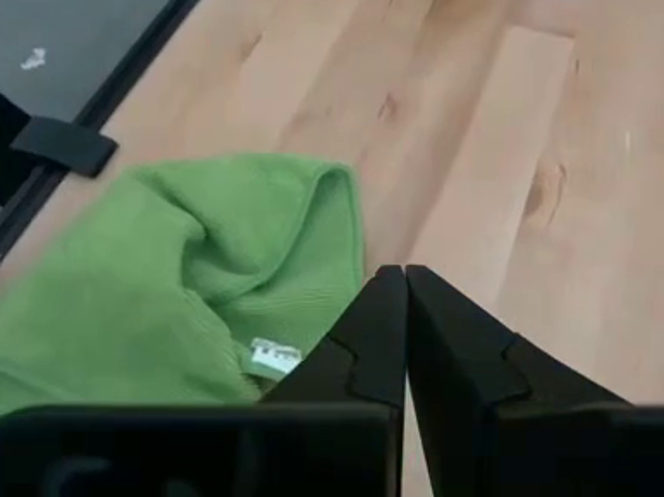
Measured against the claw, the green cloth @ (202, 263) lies left.
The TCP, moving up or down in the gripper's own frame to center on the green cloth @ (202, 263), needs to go 0.064 metres down.
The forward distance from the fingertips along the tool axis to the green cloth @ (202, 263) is 0.132 metres.
